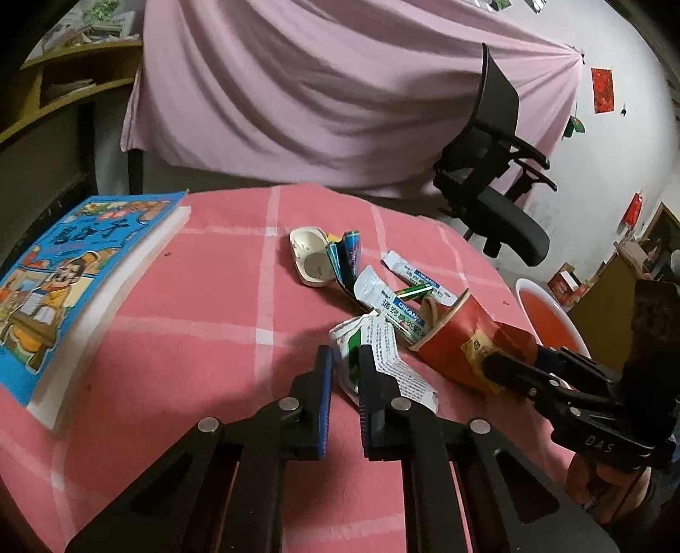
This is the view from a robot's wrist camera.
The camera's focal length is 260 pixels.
- the point at (492,392) vs the point at (155,433) nearer: the point at (155,433)
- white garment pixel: white garment not found
